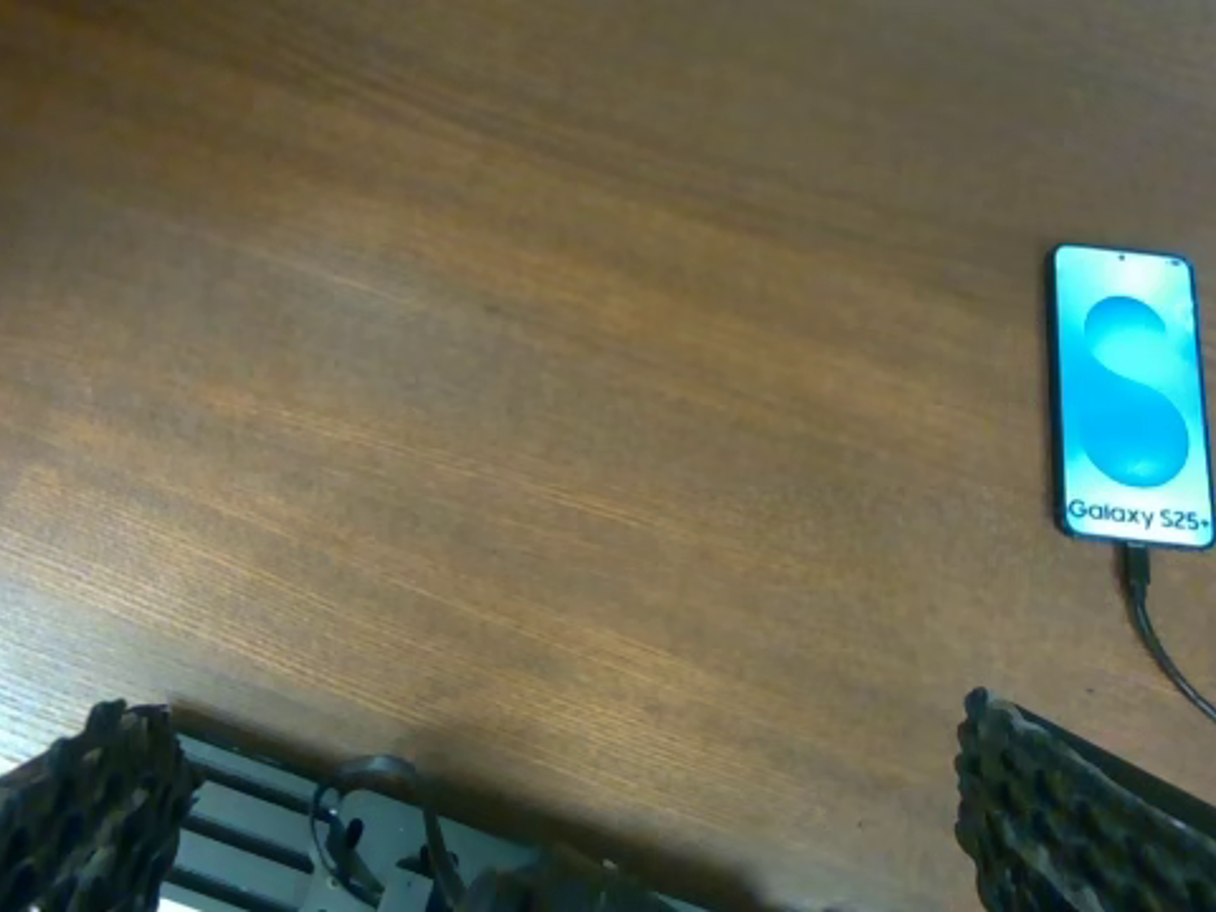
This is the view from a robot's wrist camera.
the phone real width	78 millimeters
